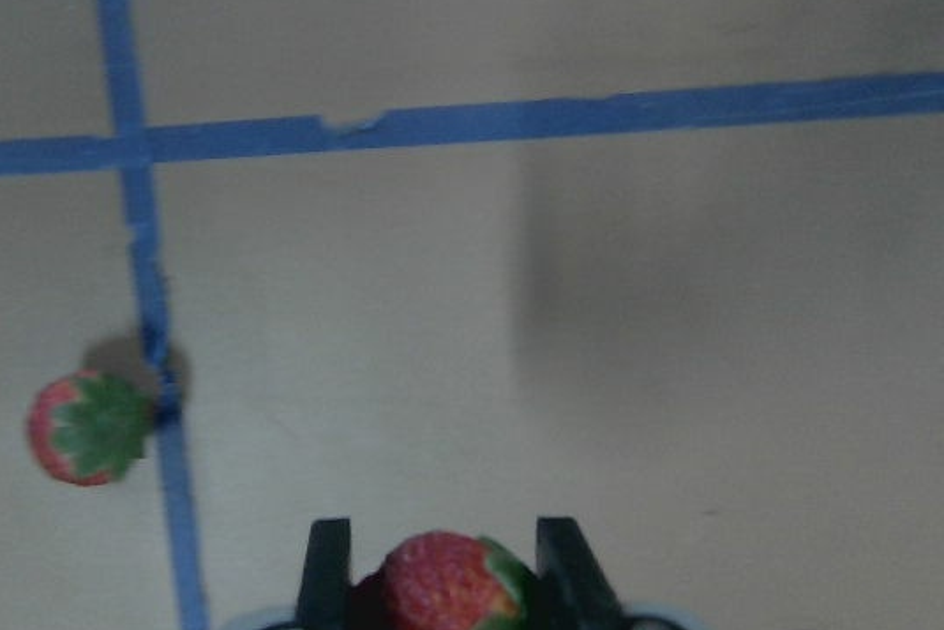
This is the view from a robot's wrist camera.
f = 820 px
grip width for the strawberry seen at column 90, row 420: 3.0 cm
